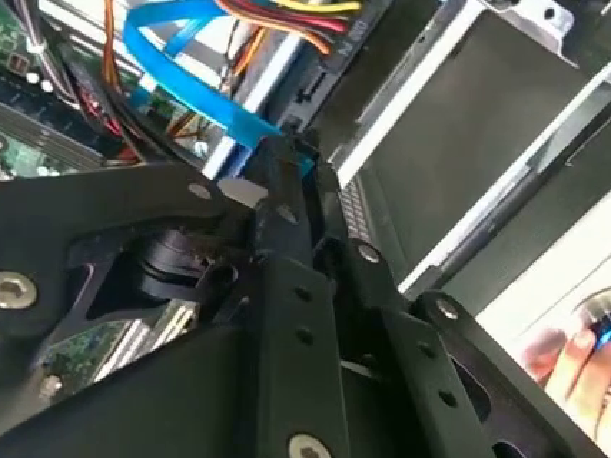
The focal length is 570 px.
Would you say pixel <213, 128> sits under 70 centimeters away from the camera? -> Yes
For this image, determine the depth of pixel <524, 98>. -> Approx. 22.1 centimeters
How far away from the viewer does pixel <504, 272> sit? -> Approx. 19.4 centimeters
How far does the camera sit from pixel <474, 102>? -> Approx. 26.3 centimeters
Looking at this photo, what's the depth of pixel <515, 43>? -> Approx. 25.2 centimeters
